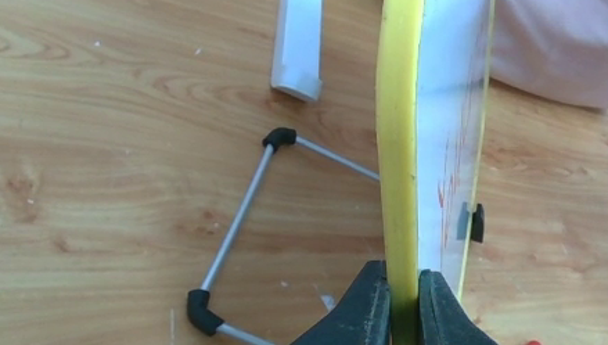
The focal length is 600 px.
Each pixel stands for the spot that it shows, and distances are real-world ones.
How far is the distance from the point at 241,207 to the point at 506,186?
0.262m

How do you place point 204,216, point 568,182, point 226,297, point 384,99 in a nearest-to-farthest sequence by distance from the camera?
point 384,99
point 226,297
point 204,216
point 568,182

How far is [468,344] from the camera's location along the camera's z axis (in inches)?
3.54

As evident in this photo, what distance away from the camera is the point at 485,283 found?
42.9 centimetres

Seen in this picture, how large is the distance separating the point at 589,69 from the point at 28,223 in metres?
0.492

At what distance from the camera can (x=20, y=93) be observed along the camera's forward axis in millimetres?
343

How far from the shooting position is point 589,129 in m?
0.661

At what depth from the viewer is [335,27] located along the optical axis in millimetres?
523

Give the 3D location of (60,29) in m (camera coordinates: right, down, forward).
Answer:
(-0.139, -0.082, 0.380)

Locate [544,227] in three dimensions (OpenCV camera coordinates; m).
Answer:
(0.215, 0.049, 0.507)

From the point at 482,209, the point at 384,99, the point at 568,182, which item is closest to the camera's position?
the point at 384,99

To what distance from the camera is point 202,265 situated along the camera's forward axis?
1.091 ft

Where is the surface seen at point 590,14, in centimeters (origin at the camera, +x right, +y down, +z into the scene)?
(25.5, -14.2, 50.5)

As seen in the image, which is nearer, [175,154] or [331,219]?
[175,154]

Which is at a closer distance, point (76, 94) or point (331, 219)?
point (76, 94)

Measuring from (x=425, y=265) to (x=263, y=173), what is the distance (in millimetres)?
252

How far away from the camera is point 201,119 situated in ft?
1.283

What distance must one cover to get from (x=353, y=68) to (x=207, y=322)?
10.52 inches

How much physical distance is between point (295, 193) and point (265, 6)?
17.6cm

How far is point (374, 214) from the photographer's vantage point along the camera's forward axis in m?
0.416

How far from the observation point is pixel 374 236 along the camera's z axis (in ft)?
1.326

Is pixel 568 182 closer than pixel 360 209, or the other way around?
pixel 360 209

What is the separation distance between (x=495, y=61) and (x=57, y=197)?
40.8 centimetres
